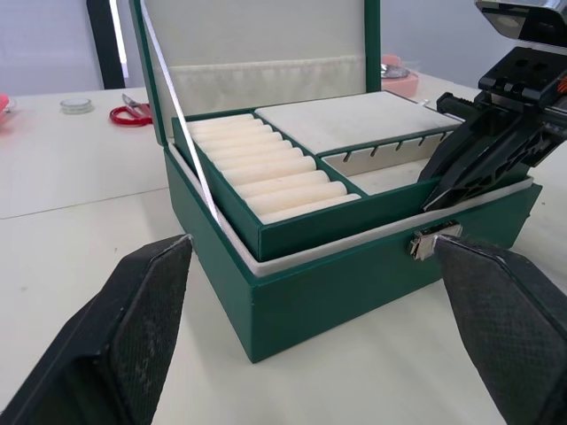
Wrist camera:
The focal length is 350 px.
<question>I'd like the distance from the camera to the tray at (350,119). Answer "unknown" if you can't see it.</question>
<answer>Approximately 0.270 m.</answer>
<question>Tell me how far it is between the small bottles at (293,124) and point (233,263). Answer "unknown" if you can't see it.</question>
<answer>unknown</answer>
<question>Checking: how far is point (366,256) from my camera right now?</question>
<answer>0.178 m or so.</answer>
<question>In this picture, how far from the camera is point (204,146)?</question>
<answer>Roughly 0.233 m.</answer>
